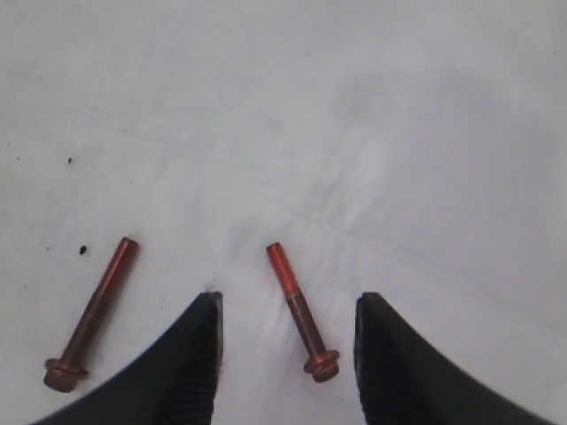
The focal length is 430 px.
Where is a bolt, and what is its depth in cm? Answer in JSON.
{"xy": [306, 327], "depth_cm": 23.1}
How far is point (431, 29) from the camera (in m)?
0.27
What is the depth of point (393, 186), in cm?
25.9
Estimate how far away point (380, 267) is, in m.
0.26
